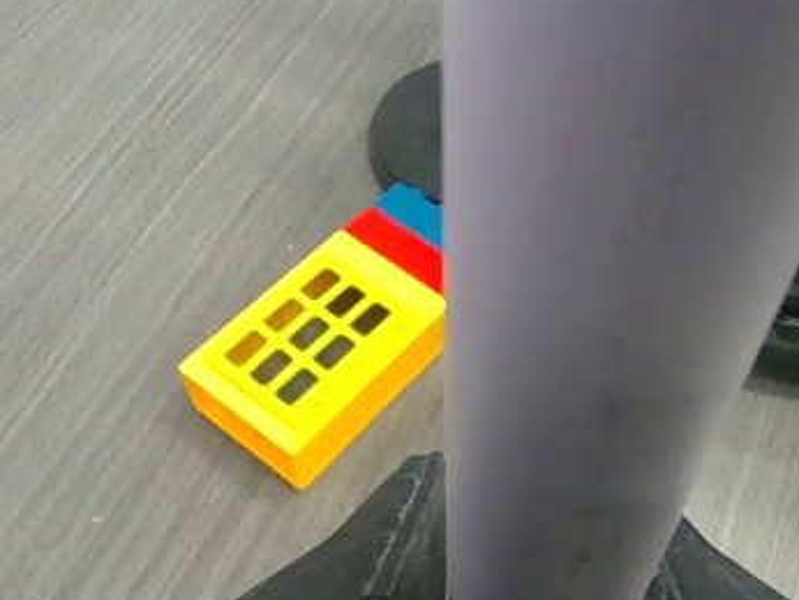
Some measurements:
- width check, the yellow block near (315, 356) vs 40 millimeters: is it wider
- Yes.
